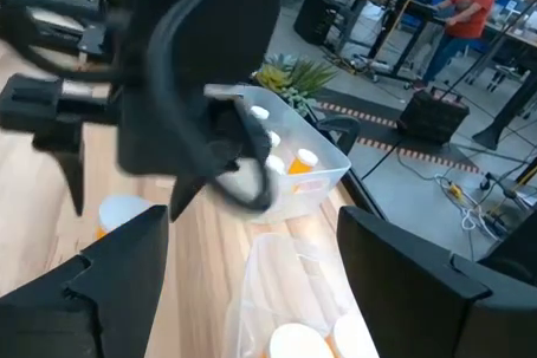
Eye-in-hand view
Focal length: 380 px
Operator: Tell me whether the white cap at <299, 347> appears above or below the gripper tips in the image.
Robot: Below.
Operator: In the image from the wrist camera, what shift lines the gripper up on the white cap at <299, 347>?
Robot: 39 millimeters to the right, 149 millimeters down.
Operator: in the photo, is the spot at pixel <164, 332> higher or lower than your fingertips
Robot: Lower.
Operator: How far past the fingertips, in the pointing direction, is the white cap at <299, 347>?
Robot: About 92 millimeters.
